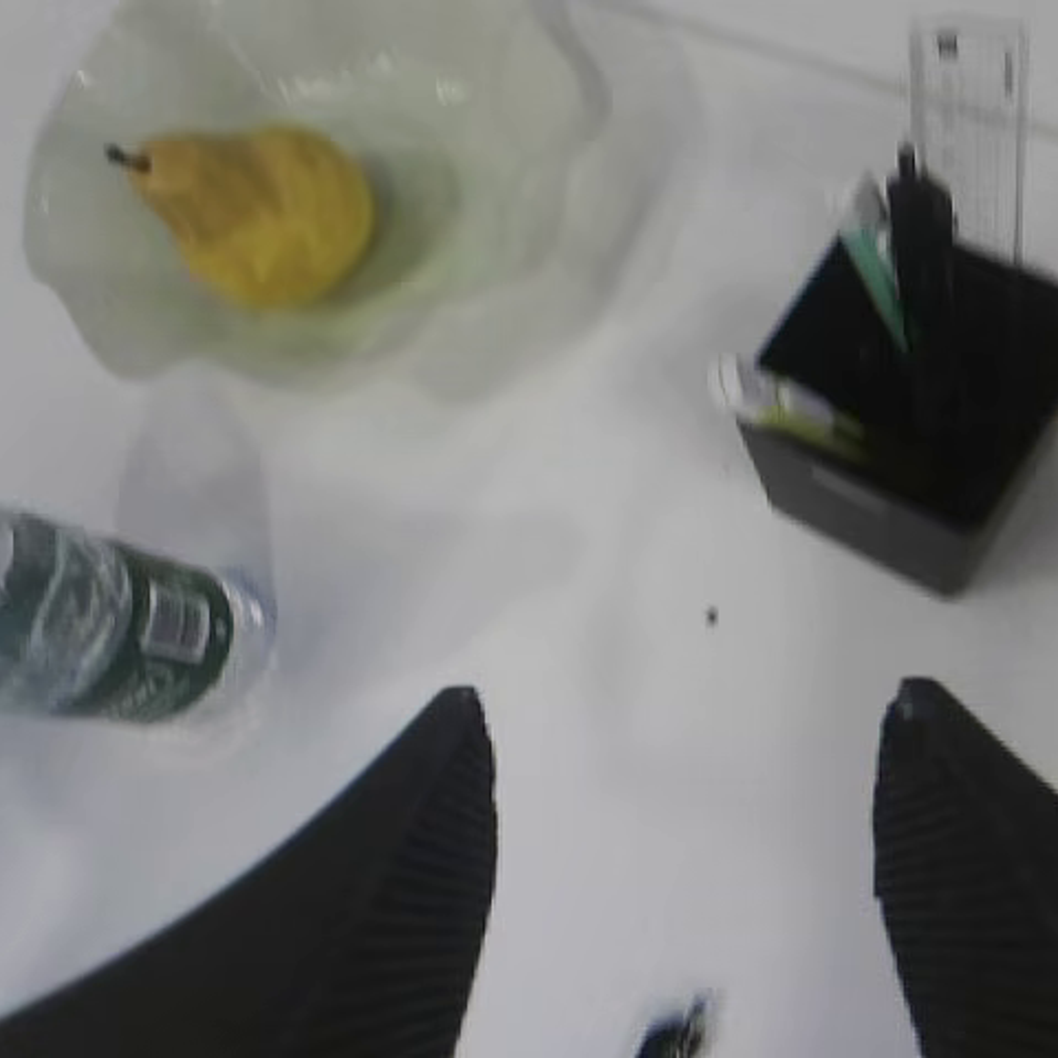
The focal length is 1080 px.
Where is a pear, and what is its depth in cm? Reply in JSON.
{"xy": [256, 210], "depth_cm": 39.6}
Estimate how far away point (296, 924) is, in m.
0.073
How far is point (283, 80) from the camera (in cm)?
47.7
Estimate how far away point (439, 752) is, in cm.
9.8
